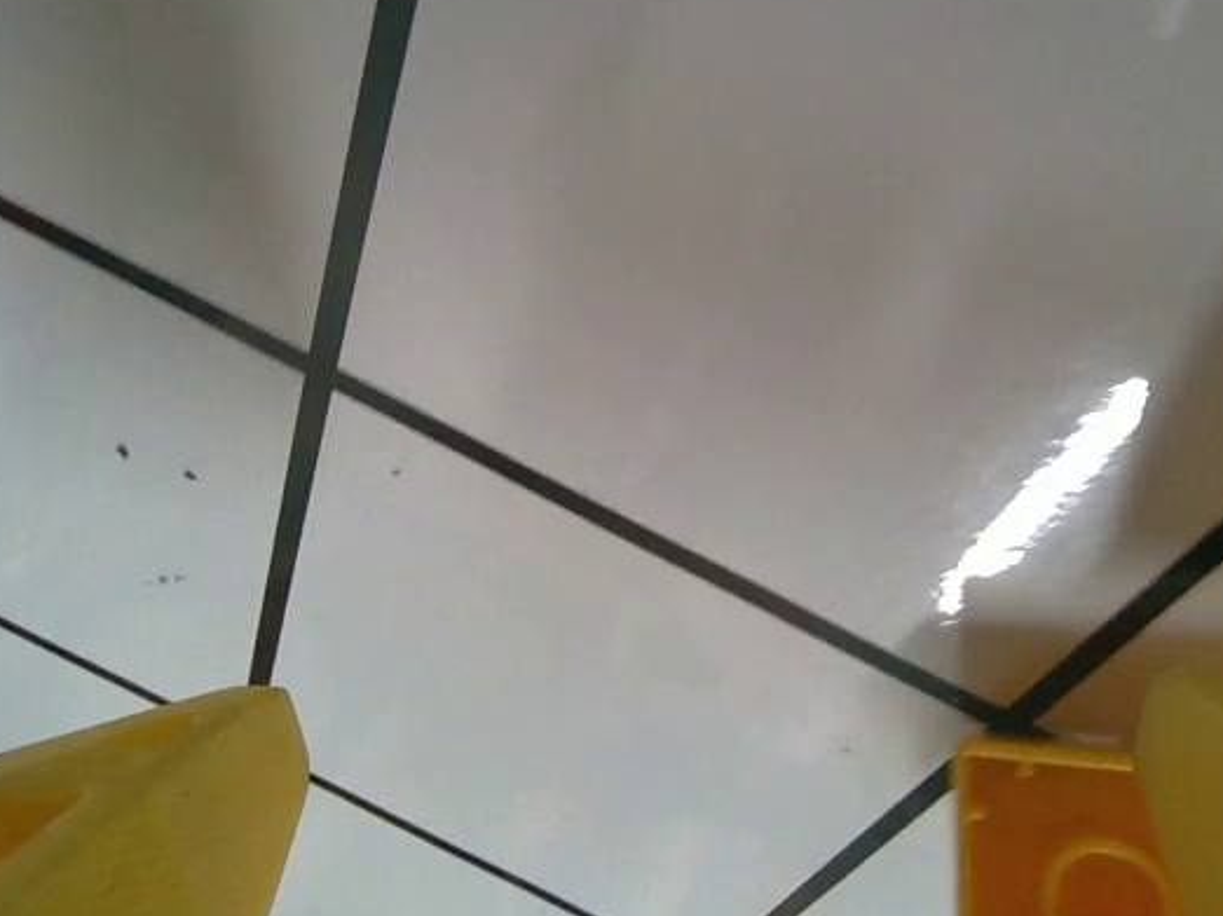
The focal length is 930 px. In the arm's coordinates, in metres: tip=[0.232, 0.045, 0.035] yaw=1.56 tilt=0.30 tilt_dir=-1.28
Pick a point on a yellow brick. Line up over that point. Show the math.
Yellow brick: at (1067, 856)
Spot straight below the gripper: (773, 557)
Gap right in the image ~ 0.039 m
Gap up in the image ~ -0.026 m
Image right, in the arm's axes = (cos(yaw), sin(yaw)) = (cos(1.56), sin(1.56)) = (0.011, 1.000)
Image up, in the arm's axes = (-sin(yaw), cos(yaw)) = (-1.000, 0.011)
Move = gap right * image right + gap up * image up = 0.039 * (0.011, 1.000) + (-0.026) * (-1.000, 0.011) = (0.026, 0.039) m
New position = tip + move = (0.232, 0.045) + (0.026, 0.039) = (0.258, 0.084) m
Distance to move = sqrt(0.026**2 + 0.039**2) = 0.047 m
Lined up to begin with (within 0.02 m)? 0.047 >= 0.02, so no
